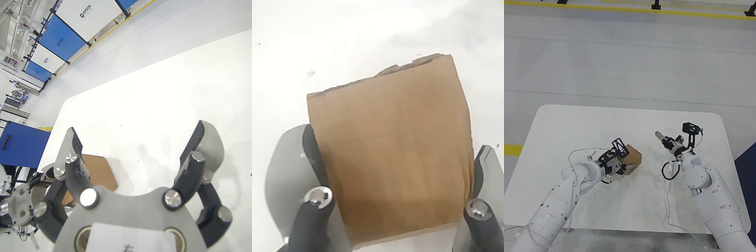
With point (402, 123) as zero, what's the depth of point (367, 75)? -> Roughly 135 mm.
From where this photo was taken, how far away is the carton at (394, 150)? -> Around 113 mm.
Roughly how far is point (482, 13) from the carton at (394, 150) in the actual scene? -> It's about 199 mm.
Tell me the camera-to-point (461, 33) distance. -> 239 mm.
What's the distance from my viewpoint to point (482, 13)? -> The camera is 241 mm from point (482, 13).
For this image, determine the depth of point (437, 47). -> It's 240 mm away.
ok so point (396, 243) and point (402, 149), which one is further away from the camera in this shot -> Looks like point (396, 243).
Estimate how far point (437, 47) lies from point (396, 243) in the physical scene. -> Somewhere around 180 mm.
